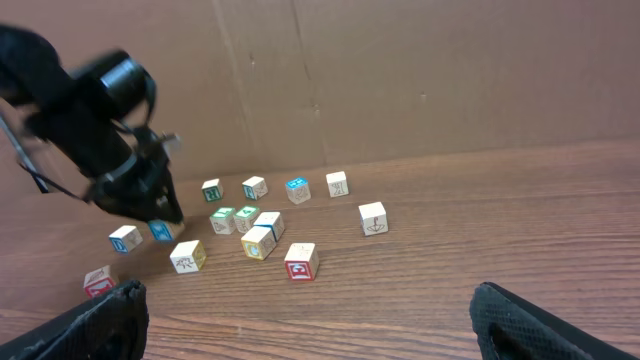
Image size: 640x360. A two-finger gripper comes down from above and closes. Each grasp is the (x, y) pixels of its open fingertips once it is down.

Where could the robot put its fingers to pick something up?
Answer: [[161, 273], [220, 252]]

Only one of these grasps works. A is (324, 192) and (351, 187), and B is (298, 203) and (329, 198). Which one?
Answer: A

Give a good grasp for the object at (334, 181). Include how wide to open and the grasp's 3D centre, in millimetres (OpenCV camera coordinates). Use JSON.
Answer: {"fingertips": [[323, 192], [353, 186]], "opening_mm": 51, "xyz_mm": [35, 18, 537]}

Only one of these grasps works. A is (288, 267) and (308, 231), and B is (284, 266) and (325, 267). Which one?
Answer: B

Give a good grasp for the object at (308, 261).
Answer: [[280, 266], [331, 266]]

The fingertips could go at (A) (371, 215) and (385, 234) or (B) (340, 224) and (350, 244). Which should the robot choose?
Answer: A

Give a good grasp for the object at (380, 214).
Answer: [[354, 228], [393, 221]]

